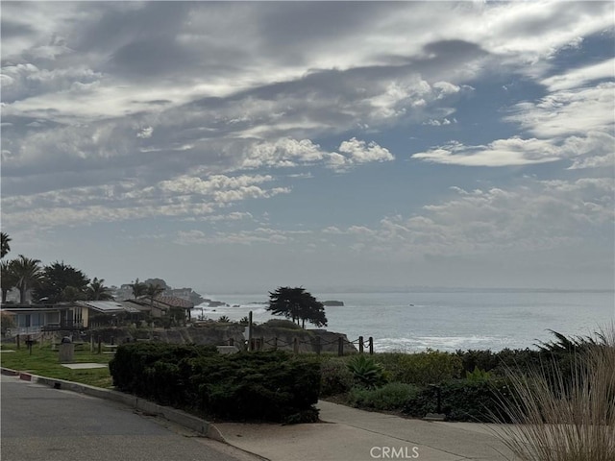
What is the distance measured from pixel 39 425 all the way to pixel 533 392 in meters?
8.62

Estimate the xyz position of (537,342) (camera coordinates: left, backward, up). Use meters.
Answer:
(-5.25, -16.27, -2.56)

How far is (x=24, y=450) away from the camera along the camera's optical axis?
9.71 m

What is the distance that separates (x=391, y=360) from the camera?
18250 millimetres

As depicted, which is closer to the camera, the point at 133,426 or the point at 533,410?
the point at 533,410

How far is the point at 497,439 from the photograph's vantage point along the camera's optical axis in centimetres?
970

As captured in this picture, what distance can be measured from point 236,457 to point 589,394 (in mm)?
5191

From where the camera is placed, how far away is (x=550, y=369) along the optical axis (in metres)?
13.1

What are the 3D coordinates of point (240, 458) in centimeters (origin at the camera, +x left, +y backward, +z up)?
(88, -934, -299)

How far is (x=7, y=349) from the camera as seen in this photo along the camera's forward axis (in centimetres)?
4141

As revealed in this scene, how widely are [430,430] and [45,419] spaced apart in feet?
22.6

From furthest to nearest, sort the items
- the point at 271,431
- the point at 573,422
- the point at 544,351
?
the point at 544,351, the point at 271,431, the point at 573,422

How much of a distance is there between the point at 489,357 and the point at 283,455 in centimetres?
890

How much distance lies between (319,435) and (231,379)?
2251 millimetres

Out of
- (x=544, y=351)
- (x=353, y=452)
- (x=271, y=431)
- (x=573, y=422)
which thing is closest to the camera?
(x=573, y=422)

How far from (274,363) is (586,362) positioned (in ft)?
18.7

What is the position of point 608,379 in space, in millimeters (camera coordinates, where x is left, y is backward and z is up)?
(-2687, -6355, -1333)

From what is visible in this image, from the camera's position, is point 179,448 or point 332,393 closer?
point 179,448

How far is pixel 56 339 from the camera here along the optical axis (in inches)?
1966

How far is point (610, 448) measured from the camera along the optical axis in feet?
17.0

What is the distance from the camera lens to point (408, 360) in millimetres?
15328

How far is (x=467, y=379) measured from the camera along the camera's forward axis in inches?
508

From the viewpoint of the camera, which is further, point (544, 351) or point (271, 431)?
point (544, 351)
